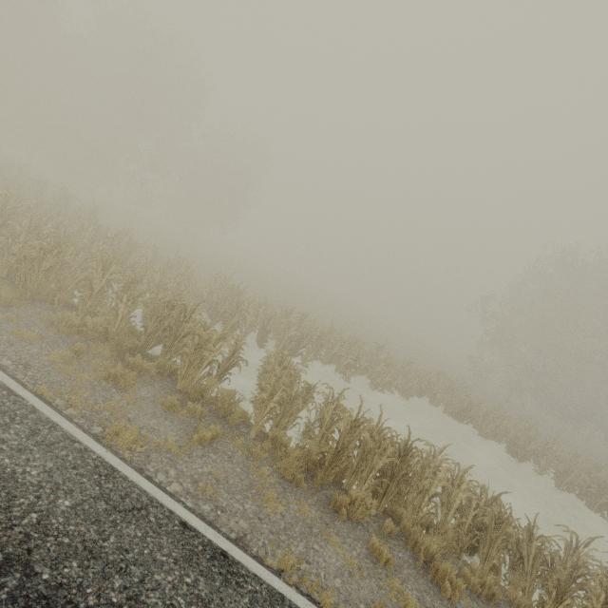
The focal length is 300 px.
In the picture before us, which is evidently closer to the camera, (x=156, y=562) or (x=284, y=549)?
(x=156, y=562)

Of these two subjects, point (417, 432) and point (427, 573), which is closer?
point (427, 573)

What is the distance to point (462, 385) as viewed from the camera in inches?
880

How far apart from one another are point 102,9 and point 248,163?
2016 centimetres

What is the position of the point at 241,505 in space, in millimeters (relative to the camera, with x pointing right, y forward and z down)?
(-1079, 5270, 3499)

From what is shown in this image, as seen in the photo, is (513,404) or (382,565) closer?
(382,565)

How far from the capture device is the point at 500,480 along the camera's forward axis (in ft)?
47.1

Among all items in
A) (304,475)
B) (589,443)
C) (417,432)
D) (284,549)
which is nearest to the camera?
(284,549)

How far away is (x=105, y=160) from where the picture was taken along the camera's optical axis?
31.2m

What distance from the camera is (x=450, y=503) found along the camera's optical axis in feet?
23.9

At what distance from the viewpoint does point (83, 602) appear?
9.95 feet

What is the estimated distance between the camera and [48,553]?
3.26 metres

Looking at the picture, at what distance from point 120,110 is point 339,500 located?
113 ft

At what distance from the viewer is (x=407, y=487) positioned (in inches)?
299

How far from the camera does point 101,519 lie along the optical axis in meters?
3.84

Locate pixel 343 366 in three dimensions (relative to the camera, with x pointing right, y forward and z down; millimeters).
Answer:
(2065, 15922, 3259)

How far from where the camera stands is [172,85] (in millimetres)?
31641

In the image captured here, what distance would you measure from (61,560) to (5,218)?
11.5 meters

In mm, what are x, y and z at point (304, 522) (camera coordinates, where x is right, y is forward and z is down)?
(9, 5586, 4006)

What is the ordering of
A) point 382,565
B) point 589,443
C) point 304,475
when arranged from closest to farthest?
point 382,565 < point 304,475 < point 589,443
